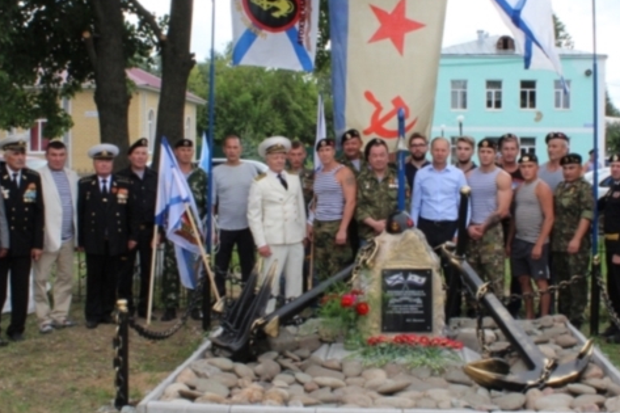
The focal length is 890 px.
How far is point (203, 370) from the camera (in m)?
6.750
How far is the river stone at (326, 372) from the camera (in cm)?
687.9
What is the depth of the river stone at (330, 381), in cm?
650.0
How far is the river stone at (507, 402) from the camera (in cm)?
602.3
